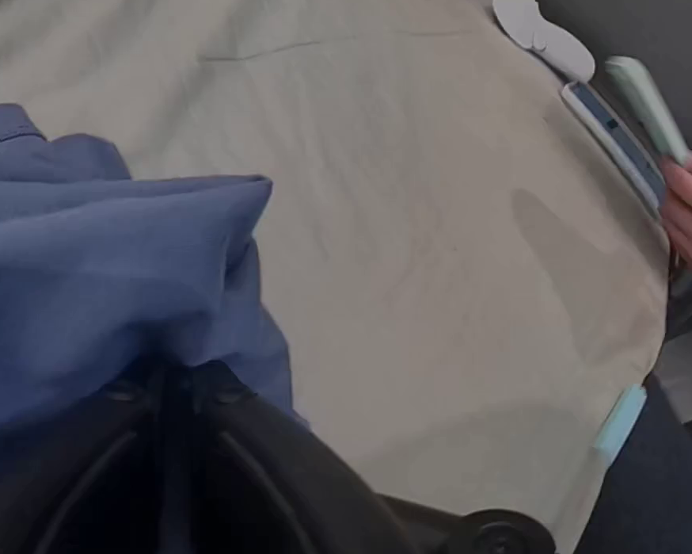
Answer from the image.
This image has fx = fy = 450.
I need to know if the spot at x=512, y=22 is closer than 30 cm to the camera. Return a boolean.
false
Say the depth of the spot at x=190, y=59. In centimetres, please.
19.0 cm
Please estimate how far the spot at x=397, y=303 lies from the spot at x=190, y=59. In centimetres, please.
14.9 cm
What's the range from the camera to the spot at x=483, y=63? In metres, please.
0.343 m
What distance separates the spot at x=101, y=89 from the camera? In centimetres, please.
15.8 cm
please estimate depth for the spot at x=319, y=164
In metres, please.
0.199 m
